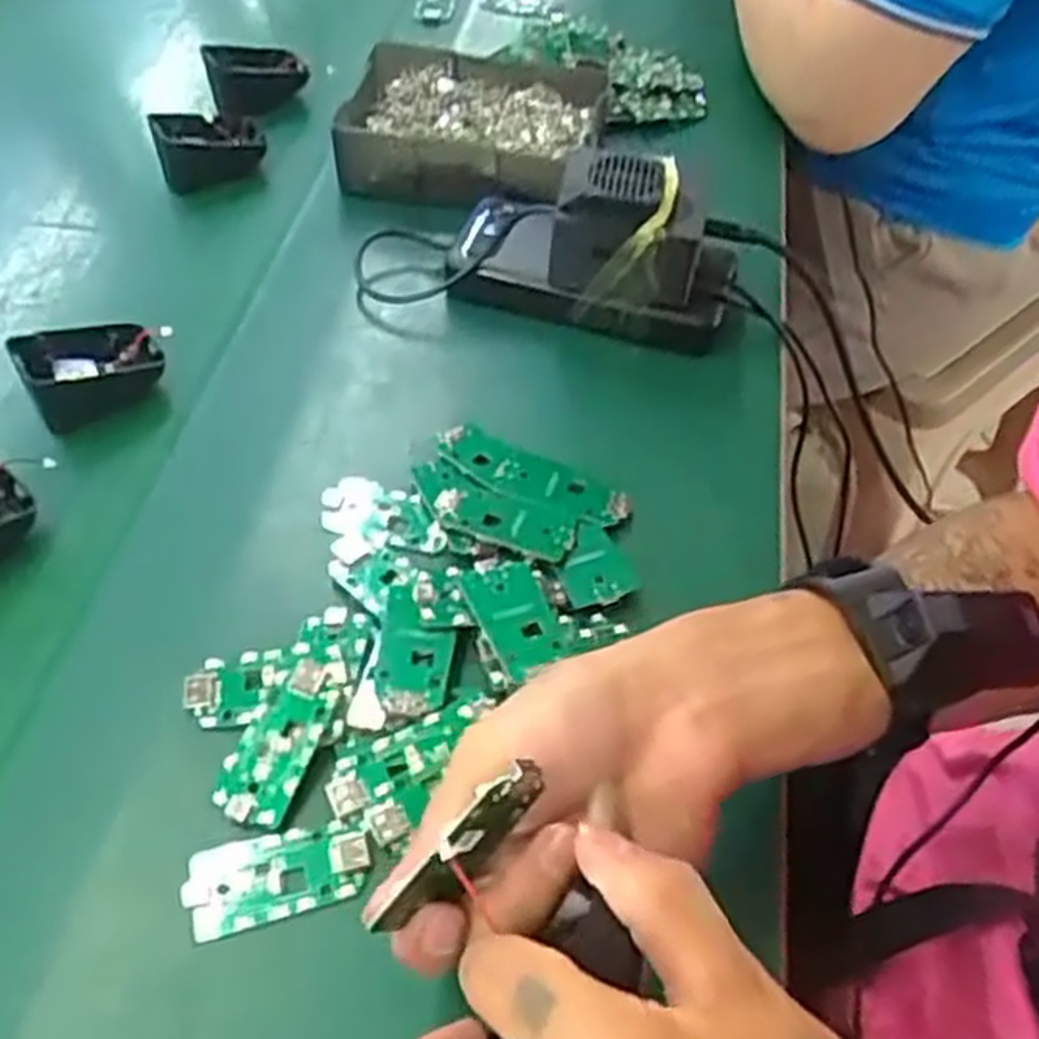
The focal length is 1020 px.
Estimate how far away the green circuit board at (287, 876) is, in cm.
37.0
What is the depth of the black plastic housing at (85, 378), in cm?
51.9
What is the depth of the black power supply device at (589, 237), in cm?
55.5
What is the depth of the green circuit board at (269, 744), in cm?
39.6
